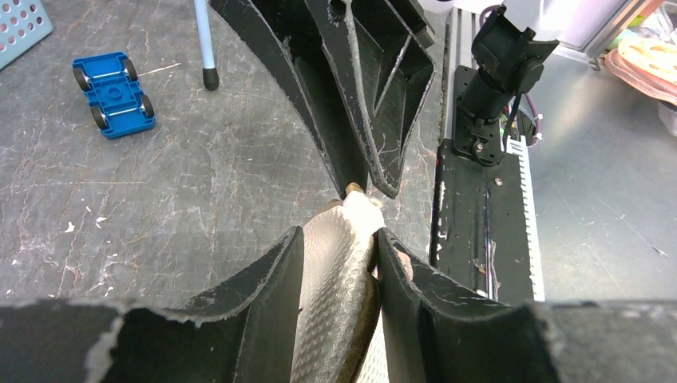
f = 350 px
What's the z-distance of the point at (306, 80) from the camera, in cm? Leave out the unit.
16.2
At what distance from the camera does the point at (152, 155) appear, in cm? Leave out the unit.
38.0
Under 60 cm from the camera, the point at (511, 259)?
yes
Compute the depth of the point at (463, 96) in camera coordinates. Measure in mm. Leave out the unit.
512
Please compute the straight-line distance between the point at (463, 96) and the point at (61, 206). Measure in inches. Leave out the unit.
20.1
